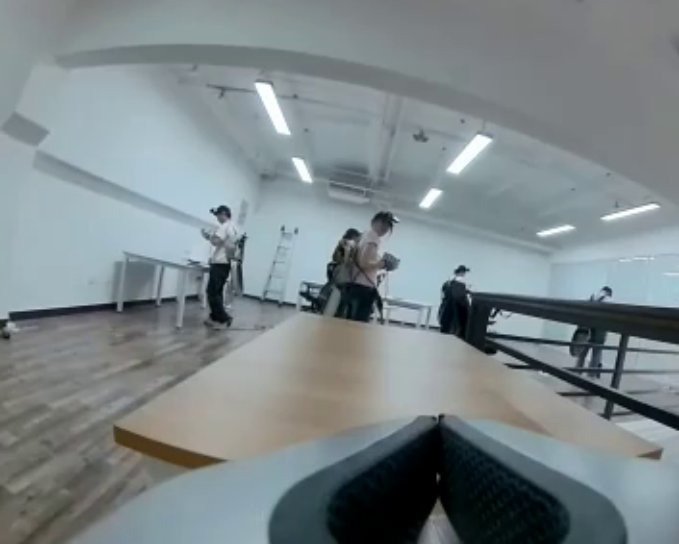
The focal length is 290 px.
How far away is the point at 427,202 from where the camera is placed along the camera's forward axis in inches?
226.55

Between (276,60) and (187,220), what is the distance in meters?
4.101

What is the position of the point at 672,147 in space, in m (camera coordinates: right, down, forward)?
(2.838, -1.203, 1.360)

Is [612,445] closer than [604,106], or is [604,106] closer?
[612,445]

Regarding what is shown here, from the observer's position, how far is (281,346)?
819 mm

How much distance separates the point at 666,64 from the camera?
4.270ft

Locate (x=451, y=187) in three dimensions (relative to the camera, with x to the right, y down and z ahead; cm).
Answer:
(226.7, -182.4, 567.2)

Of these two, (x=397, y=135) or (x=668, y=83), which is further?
(x=397, y=135)

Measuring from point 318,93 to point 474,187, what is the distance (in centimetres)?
365.8

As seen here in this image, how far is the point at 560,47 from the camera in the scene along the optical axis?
1.443 m

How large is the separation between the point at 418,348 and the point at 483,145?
326.9 centimetres

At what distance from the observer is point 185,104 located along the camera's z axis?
4.002m

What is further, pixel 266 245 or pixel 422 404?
pixel 266 245

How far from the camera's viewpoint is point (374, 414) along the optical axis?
46.4 centimetres

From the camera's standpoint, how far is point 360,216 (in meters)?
6.636

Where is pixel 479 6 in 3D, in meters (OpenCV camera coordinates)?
(0.844, -1.952, 1.494)

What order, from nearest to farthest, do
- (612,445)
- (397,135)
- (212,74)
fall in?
(612,445)
(212,74)
(397,135)

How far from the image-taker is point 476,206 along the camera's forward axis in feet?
18.593

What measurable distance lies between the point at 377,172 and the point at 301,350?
5.940 meters

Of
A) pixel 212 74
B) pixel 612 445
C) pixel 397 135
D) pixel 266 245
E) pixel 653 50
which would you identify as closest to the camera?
pixel 612 445

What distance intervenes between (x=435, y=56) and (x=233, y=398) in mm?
2050

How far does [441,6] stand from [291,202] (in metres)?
5.521

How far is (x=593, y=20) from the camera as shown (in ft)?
4.553
